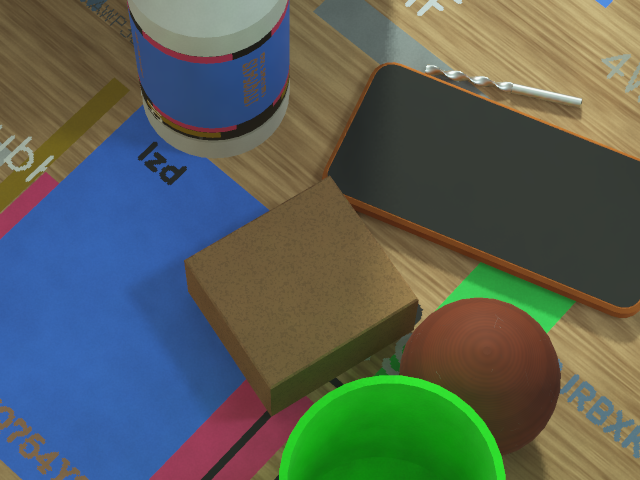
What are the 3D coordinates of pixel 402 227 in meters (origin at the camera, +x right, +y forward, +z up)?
(0.034, 0.787, 0.005)

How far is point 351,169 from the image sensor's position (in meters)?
0.792

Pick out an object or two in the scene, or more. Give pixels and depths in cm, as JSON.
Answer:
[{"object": "box", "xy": [301, 295], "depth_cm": 74.1}]

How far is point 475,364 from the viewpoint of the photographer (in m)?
0.702

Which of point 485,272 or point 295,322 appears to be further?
point 485,272

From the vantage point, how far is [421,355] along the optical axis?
0.714m

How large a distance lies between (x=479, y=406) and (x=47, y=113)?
23.5cm

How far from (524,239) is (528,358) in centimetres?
8.6

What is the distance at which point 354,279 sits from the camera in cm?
74.4

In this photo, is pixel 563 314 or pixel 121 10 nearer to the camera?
pixel 563 314

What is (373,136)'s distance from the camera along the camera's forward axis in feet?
2.619

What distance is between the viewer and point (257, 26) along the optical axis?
71.4 cm

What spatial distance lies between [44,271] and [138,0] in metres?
0.132

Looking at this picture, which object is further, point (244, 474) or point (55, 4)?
point (55, 4)

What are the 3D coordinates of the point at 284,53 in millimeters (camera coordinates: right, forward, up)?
(-14, 761, 75)

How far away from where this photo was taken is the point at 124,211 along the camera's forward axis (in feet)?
2.598

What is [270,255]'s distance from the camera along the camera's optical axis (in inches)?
29.41

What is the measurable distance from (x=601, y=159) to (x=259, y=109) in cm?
14.5
